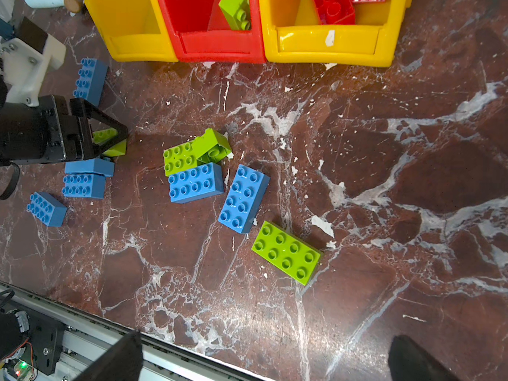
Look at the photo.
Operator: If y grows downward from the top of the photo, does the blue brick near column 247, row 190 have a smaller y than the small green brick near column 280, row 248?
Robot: yes
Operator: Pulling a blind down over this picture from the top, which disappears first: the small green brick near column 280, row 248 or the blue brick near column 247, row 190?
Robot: the blue brick
